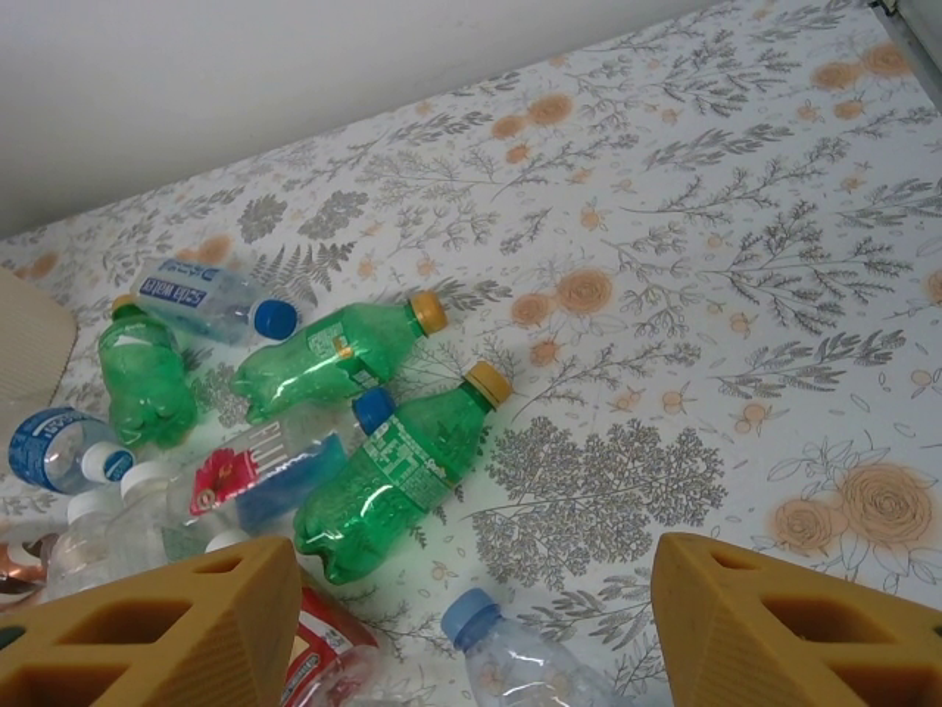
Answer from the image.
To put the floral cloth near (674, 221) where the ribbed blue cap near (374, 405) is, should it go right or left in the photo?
left
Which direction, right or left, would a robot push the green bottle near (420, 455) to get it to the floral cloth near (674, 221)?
right
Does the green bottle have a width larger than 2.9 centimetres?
yes
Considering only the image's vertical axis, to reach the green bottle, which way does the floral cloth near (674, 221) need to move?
down
